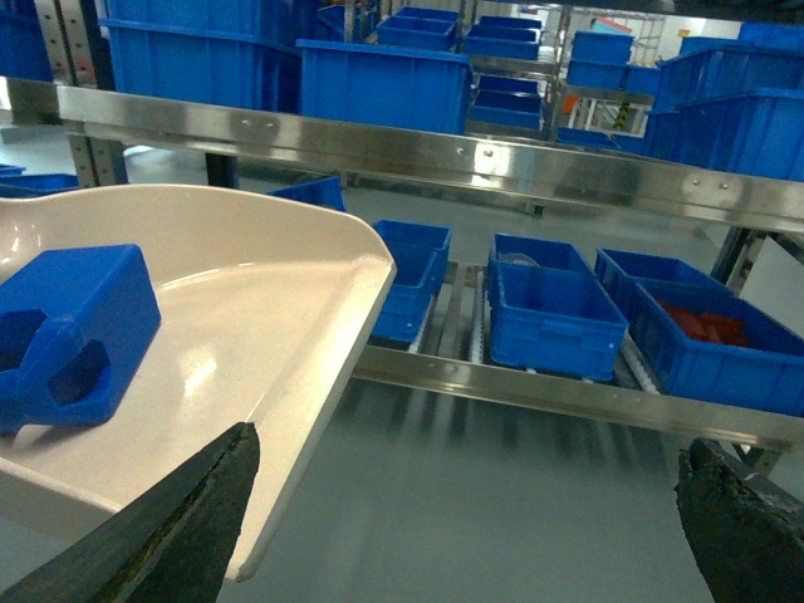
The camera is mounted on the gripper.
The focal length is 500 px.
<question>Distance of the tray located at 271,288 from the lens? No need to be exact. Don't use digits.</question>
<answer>Thirty-one centimetres</answer>
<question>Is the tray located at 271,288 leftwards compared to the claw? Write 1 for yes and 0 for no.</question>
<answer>1</answer>
